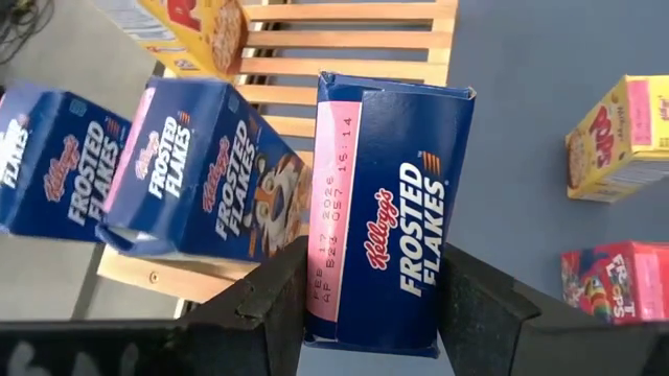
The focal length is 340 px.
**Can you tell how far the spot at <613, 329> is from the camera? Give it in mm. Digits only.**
41

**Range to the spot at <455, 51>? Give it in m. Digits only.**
0.43

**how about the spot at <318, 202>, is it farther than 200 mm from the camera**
Nope

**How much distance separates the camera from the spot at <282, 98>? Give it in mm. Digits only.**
271

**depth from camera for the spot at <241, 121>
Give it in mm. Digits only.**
154

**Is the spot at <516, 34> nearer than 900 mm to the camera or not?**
Yep

